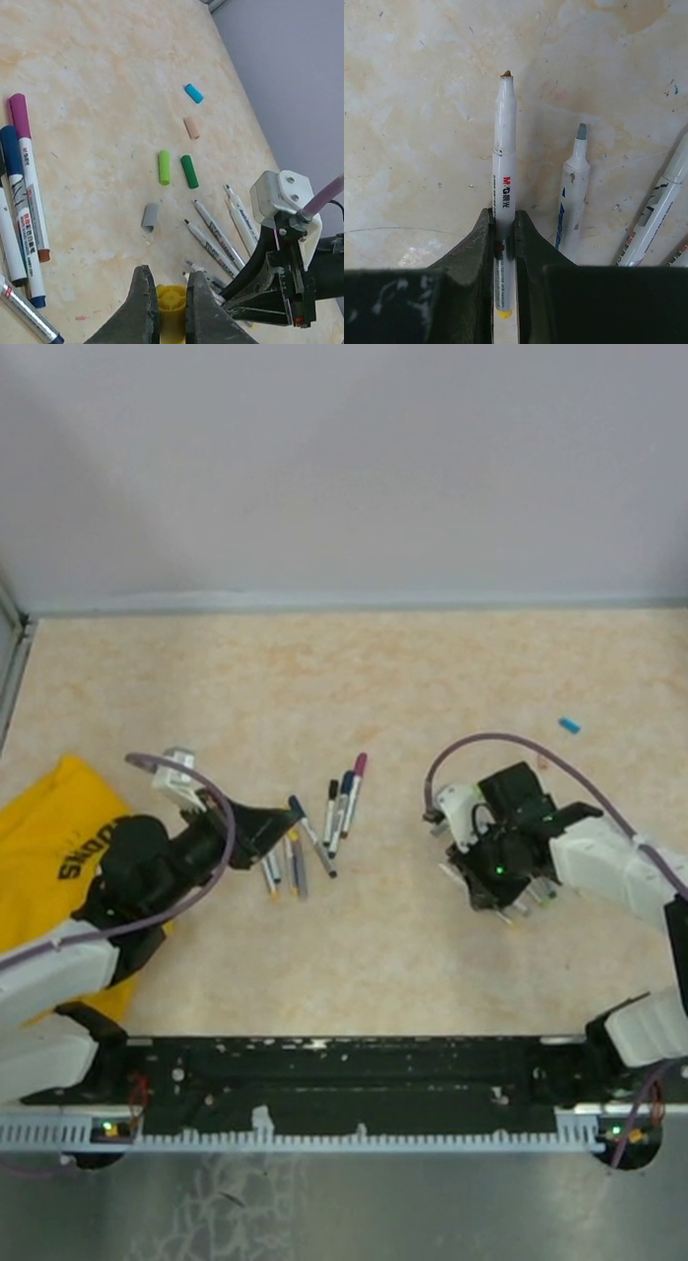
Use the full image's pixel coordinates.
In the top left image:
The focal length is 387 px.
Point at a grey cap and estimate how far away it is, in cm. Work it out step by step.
Location: (151, 217)
Edges: (147, 231), (152, 203)
Apparent span = √((152 - 147)² + (231 - 203)²) = 28 px
Physical span ≈ 2.8 cm
Depth = focal length · physical span / apparent span = 387 · 2.8 / 28 = 38.7 cm
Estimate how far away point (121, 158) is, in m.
0.399
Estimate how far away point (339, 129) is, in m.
0.726
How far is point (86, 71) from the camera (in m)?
0.407
